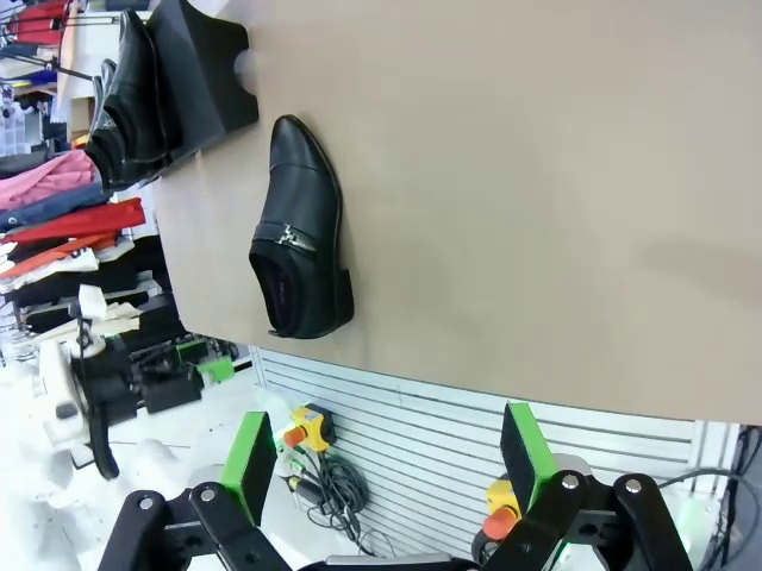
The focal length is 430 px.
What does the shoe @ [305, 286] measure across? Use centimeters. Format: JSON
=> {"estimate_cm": 10}
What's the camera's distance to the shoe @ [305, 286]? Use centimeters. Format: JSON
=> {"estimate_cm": 48}
